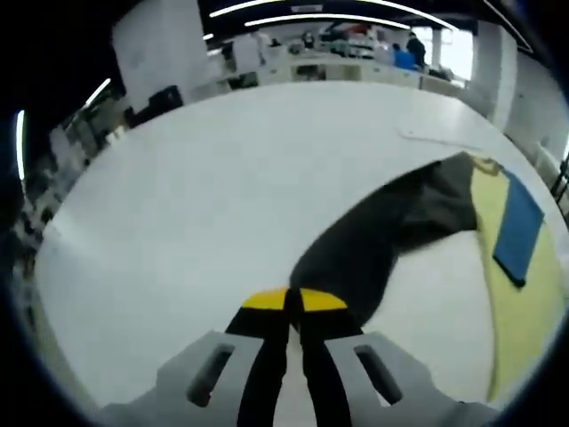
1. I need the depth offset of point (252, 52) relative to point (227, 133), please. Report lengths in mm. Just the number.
1110
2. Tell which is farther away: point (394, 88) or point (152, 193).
point (394, 88)
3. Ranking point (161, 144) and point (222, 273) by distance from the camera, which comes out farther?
point (161, 144)
